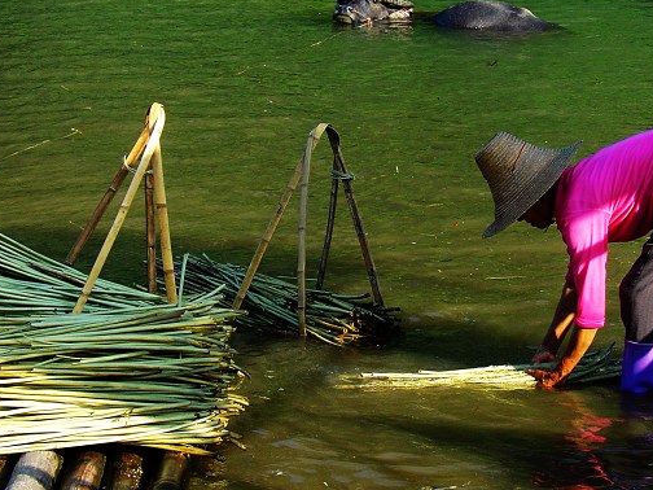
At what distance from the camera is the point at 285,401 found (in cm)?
427

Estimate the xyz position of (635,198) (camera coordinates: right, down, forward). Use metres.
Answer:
(1.07, -0.16, 3.88)

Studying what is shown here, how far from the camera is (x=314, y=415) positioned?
4.16m

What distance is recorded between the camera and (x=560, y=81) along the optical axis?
8.81 m

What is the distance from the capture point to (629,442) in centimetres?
390

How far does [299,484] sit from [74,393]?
2.55ft

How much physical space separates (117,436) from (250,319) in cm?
122

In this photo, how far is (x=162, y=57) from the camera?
9.59 meters

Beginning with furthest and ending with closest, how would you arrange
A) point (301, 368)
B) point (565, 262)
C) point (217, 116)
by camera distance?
point (217, 116)
point (565, 262)
point (301, 368)

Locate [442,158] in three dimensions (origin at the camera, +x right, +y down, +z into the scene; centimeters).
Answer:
(72, -54, 706)

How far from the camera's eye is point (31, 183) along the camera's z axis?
6.74 metres

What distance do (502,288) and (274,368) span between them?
132 centimetres

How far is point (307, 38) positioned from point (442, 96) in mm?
2246

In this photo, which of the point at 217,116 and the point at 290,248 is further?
the point at 217,116

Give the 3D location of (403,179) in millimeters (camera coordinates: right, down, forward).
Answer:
(456, -387, 6698)

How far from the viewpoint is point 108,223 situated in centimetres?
618

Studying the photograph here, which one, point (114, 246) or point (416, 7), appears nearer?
point (114, 246)

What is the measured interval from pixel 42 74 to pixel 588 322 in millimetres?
6375

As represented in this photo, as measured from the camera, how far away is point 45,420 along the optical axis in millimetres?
3614

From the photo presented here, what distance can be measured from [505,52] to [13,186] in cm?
474

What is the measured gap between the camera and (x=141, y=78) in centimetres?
899

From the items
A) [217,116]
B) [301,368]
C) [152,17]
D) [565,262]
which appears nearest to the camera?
[301,368]

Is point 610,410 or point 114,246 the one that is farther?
point 114,246
